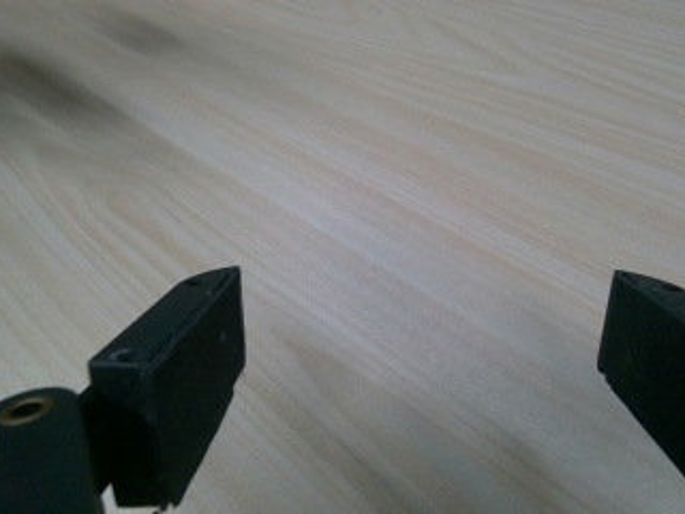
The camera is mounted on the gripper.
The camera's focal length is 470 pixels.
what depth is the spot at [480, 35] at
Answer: roughly 24 centimetres
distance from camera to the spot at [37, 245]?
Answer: roughly 18 centimetres
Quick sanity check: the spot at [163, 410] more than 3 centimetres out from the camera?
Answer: yes
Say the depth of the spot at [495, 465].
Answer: roughly 12 centimetres
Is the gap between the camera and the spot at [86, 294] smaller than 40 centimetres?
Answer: yes
